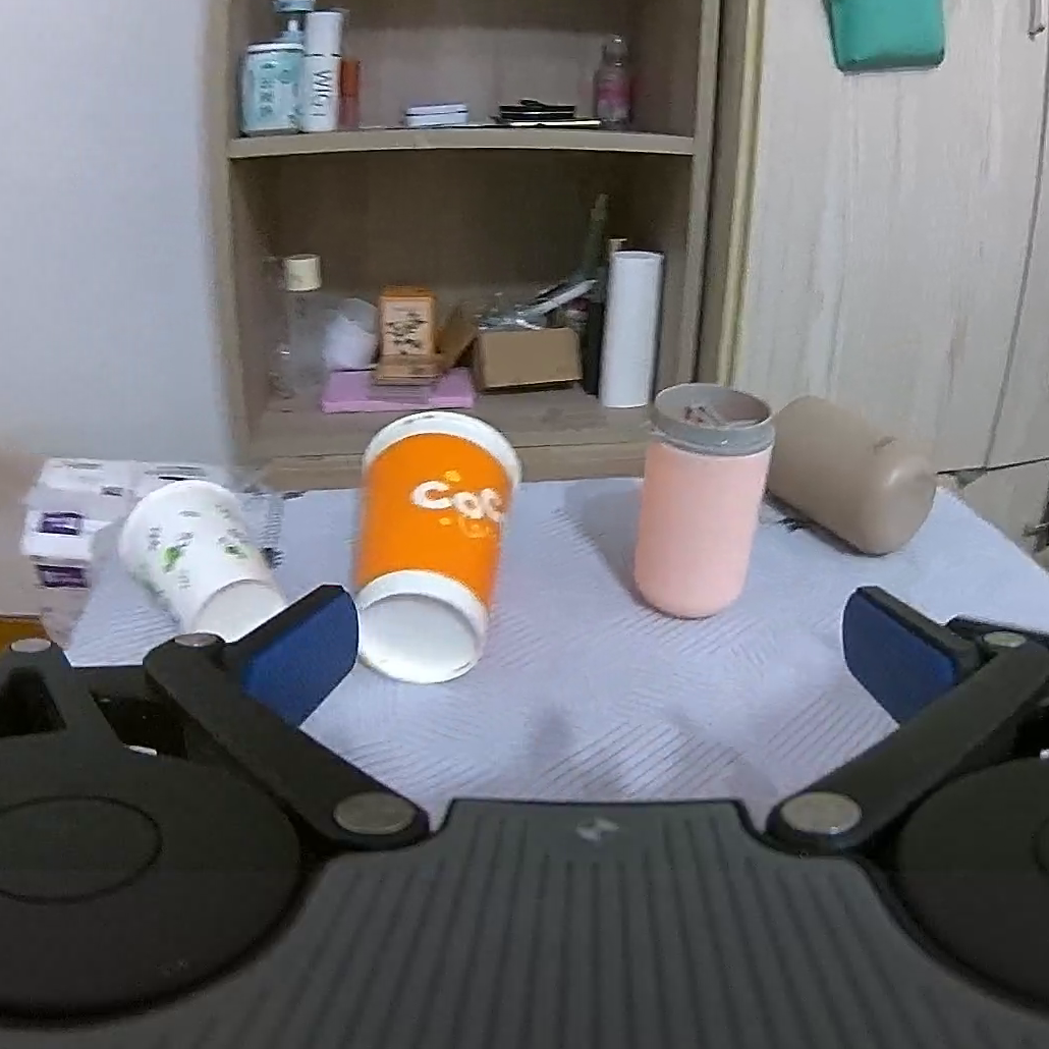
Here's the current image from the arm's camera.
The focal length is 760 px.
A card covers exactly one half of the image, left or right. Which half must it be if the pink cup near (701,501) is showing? left
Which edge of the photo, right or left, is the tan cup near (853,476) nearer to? right
